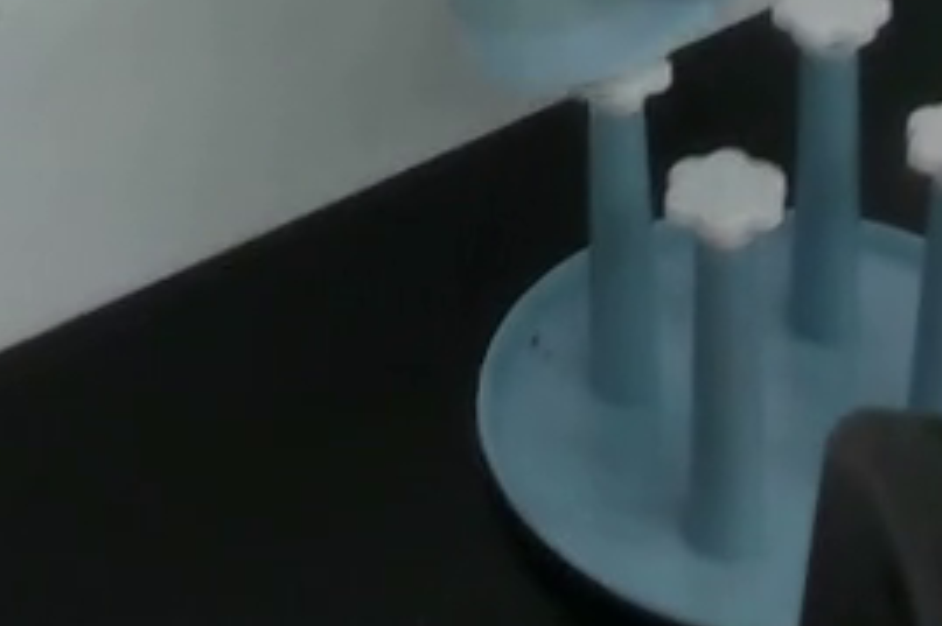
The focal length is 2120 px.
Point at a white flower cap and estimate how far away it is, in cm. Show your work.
Position in the image: (726, 194)
Edge pixels: (667, 197), (782, 197)
Size in pixels = 782 − 667 = 115 px
Actual size ≈ 3.1 cm
Depth = focal length × actual size / size in pixels = 2120 × 3.1 / 115 = 57.1 cm
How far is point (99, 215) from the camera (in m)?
0.74
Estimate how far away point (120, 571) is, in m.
0.65
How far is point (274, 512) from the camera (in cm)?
66.4
